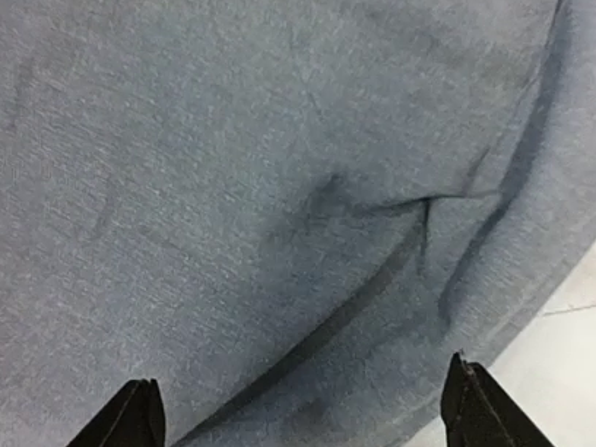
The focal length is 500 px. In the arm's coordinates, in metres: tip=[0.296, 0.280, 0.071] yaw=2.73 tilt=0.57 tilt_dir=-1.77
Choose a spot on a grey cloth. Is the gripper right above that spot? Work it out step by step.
Grey cloth: pixel (292, 89)
Where the gripper would land: (312, 341)
Error right in the picture ≈ -0.006 m
Error up in the picture ≈ 0.076 m
Picture right, in the arm's axes = (cos(yaw), sin(yaw)) = (cos(2.73), sin(2.73)) = (-0.916, 0.400)
Picture up, in the arm's axes = (-sin(yaw), cos(yaw)) = (-0.400, -0.916)
Move = error right × picture right + error up × picture up = -0.006 × (-0.916, 0.400) + 0.076 × (-0.400, -0.916) = (-0.025, -0.072) m
Target = tip + move = (0.296, 0.280) + (-0.025, -0.072) = (0.271, 0.208) m
Distance to move = √((-0.025)² + (-0.072)²) = 0.076 m
Lined up (within 0.02 m)? 0.076 ≥ 0.02, so no
